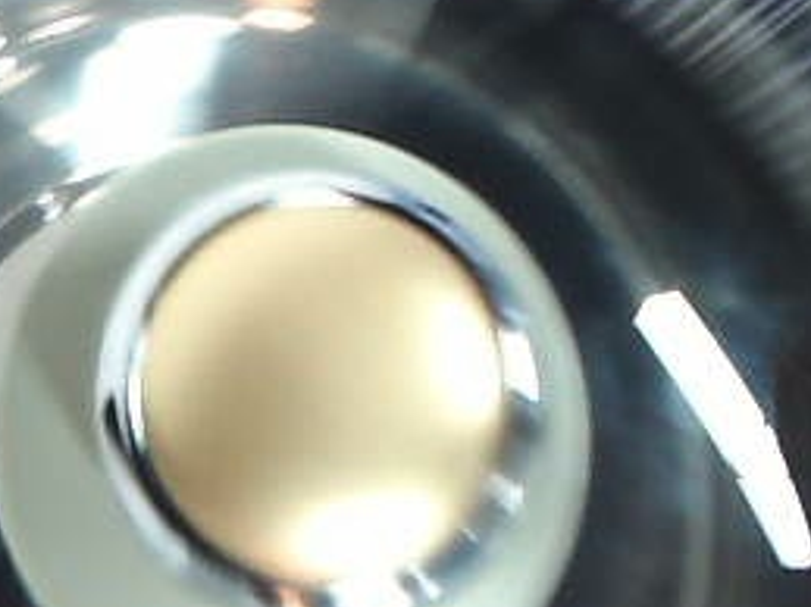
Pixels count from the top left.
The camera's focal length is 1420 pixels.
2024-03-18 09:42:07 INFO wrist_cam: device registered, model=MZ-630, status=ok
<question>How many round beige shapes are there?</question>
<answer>Just one</answer>
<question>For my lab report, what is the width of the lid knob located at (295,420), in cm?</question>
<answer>around 4 cm</answer>
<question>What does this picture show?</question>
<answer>A blurry close-up of a round beige knob-like piece with a silvery rim, set on a pale grey-green disc against a dark, glossy surface.</answer>
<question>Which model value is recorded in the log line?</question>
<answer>The model recorded is MZ-630.</answer>
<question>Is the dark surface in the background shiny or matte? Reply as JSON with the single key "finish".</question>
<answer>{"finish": "shiny"}</answer>
